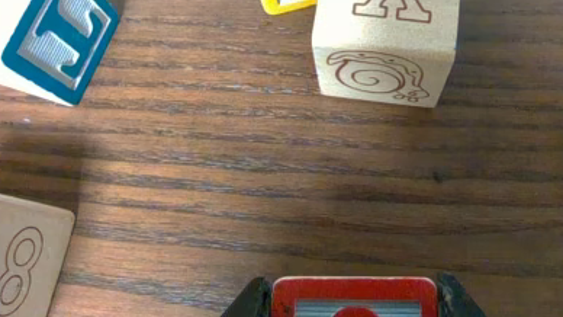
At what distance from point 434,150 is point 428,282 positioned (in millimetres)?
47

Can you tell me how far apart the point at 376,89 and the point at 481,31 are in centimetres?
3.7

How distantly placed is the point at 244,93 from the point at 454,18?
0.059 meters

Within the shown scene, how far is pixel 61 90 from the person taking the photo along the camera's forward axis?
0.417ft

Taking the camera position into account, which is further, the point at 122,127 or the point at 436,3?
the point at 122,127

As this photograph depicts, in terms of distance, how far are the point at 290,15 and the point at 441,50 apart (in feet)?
0.176

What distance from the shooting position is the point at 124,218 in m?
0.125

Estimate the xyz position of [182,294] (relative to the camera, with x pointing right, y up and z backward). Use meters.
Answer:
(-0.023, -0.032, -0.117)

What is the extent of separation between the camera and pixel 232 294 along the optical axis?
0.378 feet

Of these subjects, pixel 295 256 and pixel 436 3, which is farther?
pixel 295 256

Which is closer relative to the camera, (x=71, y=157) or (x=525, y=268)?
(x=525, y=268)

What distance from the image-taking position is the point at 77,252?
12.4 centimetres

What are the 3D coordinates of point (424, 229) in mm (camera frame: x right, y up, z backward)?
(35, -17, -112)

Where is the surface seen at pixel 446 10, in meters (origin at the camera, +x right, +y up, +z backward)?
(0.034, 0.030, -0.092)

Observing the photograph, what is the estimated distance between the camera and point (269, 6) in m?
0.128

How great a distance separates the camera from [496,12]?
4.83 inches

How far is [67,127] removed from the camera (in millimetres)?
134

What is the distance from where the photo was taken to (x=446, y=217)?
4.40 inches

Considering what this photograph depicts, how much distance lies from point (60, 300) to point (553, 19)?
0.481 feet

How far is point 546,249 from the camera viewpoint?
10.6 cm
